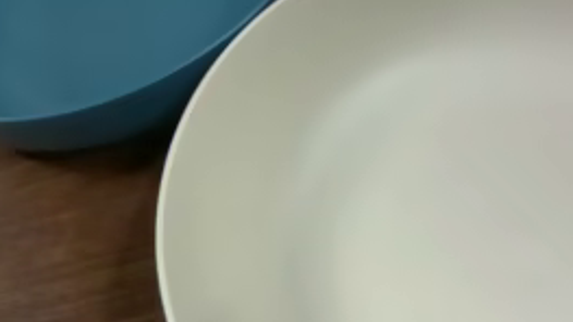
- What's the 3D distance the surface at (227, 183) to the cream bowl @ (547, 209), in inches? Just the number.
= 3.8
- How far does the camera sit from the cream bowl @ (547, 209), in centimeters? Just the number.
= 23.2
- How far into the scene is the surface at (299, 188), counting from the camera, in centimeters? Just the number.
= 23.7
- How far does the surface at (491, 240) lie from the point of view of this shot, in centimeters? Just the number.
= 23.0
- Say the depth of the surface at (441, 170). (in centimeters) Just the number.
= 24.3
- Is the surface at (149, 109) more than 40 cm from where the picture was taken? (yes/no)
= No
